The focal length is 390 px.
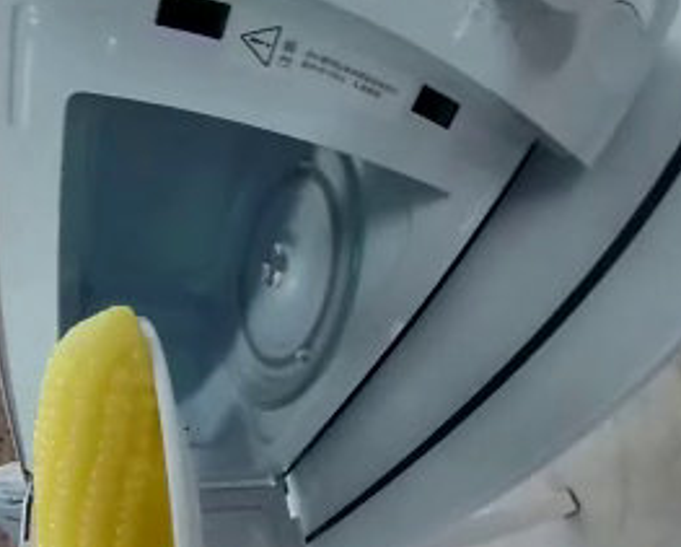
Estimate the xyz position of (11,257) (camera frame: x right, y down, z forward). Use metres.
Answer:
(-0.137, -0.015, 0.131)

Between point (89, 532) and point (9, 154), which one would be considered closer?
point (89, 532)

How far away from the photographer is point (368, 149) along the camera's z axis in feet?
0.580

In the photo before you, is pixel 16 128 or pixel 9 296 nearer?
pixel 16 128

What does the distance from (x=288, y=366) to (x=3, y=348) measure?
21.7 centimetres

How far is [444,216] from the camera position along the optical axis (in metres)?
0.232

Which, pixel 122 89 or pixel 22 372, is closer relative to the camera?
pixel 122 89

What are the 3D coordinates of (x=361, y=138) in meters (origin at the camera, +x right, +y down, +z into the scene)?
(0.010, -0.056, 0.171)

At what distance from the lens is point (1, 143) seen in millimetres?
109

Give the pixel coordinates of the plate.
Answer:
(182, 491)

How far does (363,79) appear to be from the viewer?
0.151 metres

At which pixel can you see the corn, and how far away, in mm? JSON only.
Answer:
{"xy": [89, 452], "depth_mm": 80}

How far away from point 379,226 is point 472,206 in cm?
5.6

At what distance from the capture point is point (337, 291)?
0.277 meters

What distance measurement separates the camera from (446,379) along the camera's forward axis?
253 millimetres

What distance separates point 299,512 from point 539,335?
263mm

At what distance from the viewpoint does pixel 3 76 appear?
3.92 inches

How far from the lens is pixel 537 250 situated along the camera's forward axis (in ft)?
0.723

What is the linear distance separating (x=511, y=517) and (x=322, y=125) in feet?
2.506
